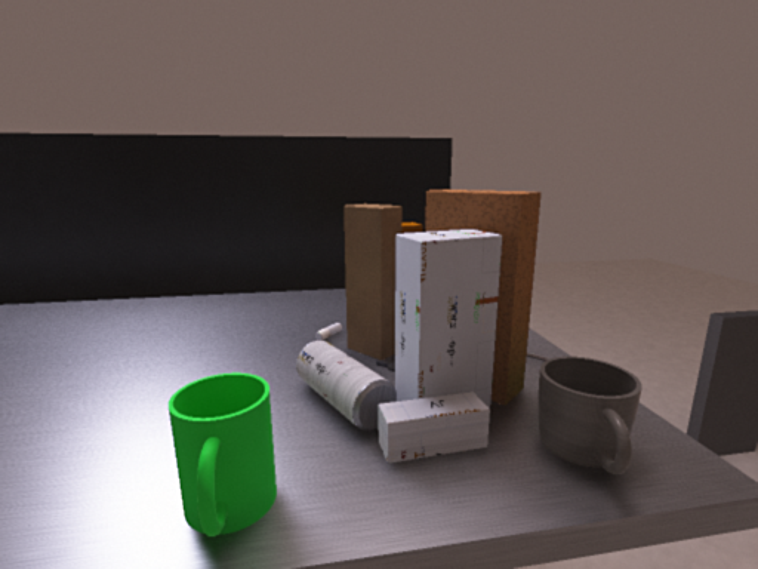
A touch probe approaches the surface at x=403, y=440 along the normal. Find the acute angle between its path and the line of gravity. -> Approx. 90 degrees.
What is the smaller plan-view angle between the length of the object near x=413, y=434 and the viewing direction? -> Approx. 76 degrees.
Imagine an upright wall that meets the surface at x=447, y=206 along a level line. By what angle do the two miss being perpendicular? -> Approx. 90 degrees.
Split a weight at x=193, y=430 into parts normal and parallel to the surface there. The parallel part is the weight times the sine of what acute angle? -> Approx. 90 degrees.
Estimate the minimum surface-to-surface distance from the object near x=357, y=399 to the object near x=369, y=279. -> Approx. 71 mm.
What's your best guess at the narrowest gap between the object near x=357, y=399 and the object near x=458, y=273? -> Approx. 8 mm.
